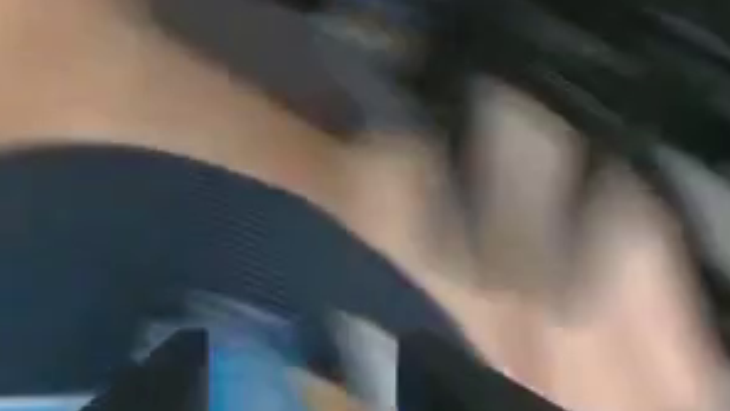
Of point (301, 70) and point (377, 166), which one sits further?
point (377, 166)

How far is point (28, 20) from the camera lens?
356mm

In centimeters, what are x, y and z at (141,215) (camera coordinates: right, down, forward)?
(-9.5, 0.4, 32.6)

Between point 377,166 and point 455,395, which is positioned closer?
point 455,395

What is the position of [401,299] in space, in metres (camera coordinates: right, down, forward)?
(0.017, 0.047, 0.409)

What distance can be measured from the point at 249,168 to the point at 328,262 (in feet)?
0.201

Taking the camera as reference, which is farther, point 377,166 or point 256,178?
point 377,166

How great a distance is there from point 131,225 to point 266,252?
0.226 feet

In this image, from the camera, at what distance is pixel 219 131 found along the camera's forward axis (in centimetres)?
40.0

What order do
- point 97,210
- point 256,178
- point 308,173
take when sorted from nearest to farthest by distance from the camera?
point 97,210 → point 256,178 → point 308,173

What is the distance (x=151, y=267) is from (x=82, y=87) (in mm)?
99

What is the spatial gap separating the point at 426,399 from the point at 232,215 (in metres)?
0.278

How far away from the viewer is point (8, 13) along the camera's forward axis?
351 millimetres

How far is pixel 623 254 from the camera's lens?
62.0 centimetres

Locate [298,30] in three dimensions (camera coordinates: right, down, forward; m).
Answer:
(-0.036, -0.090, 0.414)

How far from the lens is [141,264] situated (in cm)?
31.1

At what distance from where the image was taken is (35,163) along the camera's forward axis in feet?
1.001

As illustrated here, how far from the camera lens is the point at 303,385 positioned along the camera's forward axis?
12.12 inches

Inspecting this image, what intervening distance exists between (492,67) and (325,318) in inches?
6.49

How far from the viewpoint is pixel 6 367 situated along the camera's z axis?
24.7 centimetres

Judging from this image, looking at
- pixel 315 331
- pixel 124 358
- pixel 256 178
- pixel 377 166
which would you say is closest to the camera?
pixel 124 358

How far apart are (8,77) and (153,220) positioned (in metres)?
0.090

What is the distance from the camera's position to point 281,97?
44.2cm
